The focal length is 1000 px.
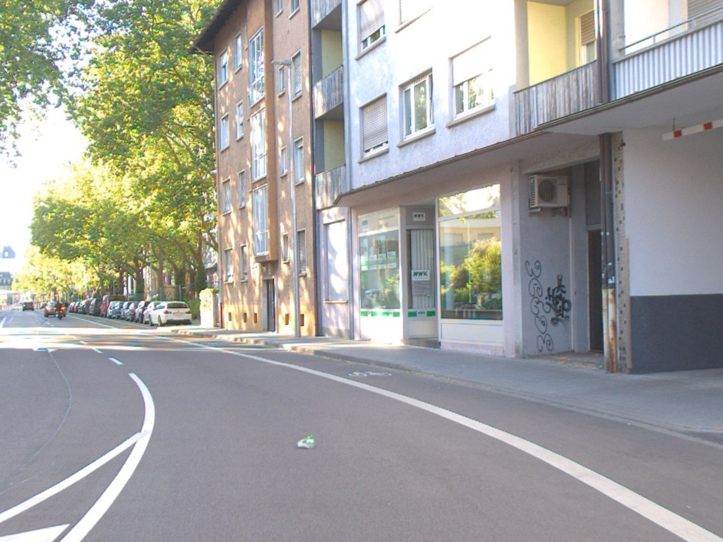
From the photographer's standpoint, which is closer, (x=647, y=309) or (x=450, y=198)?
(x=647, y=309)

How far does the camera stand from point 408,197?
25.0 meters

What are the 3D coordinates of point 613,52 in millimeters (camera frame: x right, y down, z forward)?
(4142, -3429, 16480)

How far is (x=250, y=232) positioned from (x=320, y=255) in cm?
957

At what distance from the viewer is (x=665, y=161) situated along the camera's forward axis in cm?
1644

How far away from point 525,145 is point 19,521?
44.5 ft

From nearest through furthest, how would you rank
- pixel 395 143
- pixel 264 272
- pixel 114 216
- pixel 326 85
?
pixel 395 143 < pixel 326 85 < pixel 264 272 < pixel 114 216

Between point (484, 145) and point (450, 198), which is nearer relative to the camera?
point (484, 145)

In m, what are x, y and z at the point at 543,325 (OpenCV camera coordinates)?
(3.57, 1.02, 19.60)

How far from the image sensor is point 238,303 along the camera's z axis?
43.6 meters

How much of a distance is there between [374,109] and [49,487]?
69.0 ft

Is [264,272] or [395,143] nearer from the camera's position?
[395,143]

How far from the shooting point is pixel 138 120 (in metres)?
52.2

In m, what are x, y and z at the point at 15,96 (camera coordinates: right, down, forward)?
(-17.58, -8.48, 51.10)

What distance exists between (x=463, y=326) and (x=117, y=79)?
3693 cm

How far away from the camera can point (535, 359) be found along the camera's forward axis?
59.0ft

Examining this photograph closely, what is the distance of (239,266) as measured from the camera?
43.3 metres

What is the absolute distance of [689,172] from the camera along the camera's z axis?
16.6 m

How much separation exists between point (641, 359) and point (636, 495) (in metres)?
9.27

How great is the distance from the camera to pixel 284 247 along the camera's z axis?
36.3 m

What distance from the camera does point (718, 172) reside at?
16.8m

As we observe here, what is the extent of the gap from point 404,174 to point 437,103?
185 cm

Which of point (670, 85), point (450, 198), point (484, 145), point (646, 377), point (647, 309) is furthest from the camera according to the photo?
point (450, 198)
